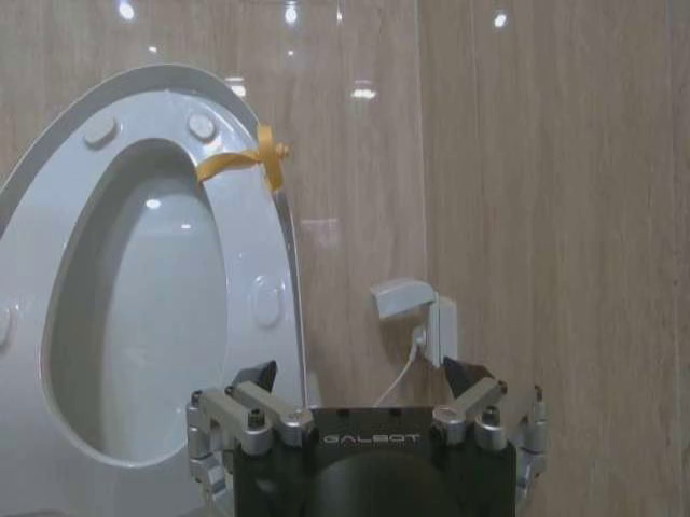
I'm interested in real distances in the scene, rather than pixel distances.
Give an estimate of the distance between the point at (x=622, y=67) and the point at (x=594, y=210).
roughly 9.5 cm
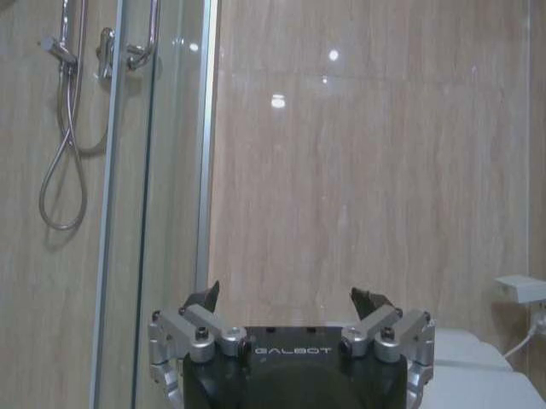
Give an estimate of the distance between the point at (x=452, y=219) and the point at (x=118, y=265).
roughly 92.9 cm
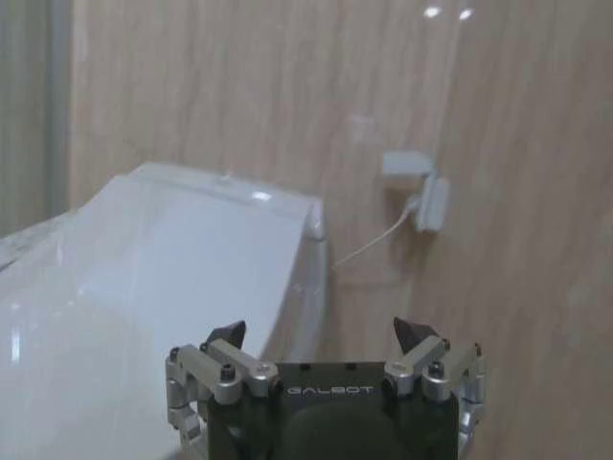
Give an estimate of the distance between the point at (x=142, y=74) and the point at (x=125, y=216).
roughly 45.0 cm
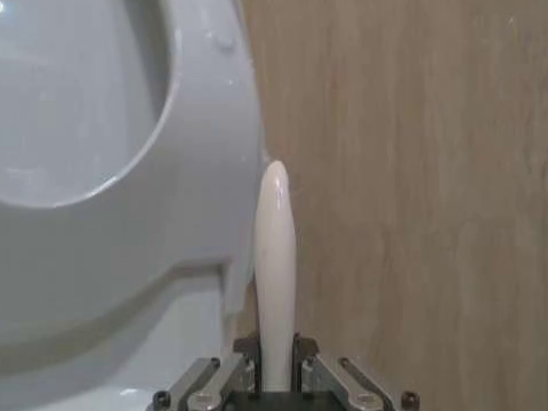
Give an estimate of the distance between the point at (x=160, y=315) and the point at (x=537, y=87).
roughly 45.5 cm
